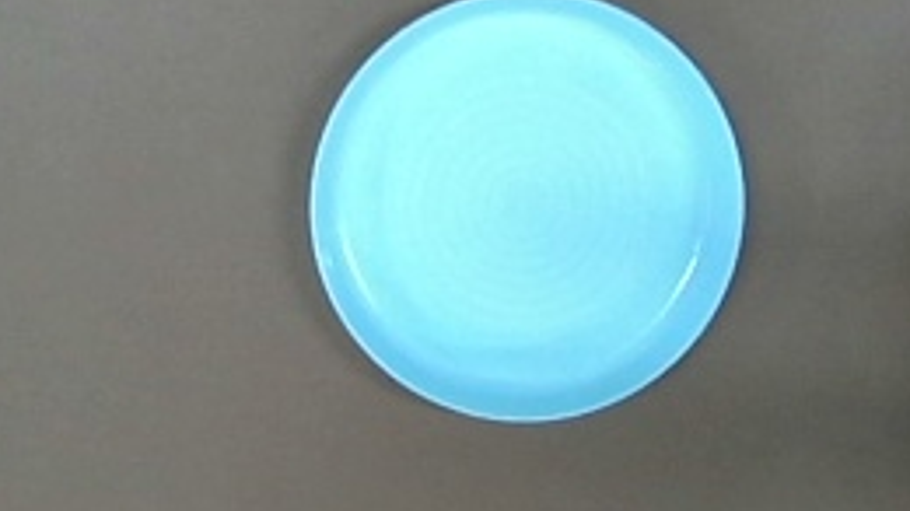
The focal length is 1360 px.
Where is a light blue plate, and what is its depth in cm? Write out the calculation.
Location: (526, 169)
Opposite edges: (313, 206), (743, 206)
Span in pixels = 743 - 313 = 430 px
Physical span ≈ 18.6 cm
Depth = focal length * physical span / span in pixels = 1360 * 18.6 / 430 = 58.8 cm
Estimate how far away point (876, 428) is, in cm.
61.2
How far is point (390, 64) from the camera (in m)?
0.581
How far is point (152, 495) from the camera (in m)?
0.604
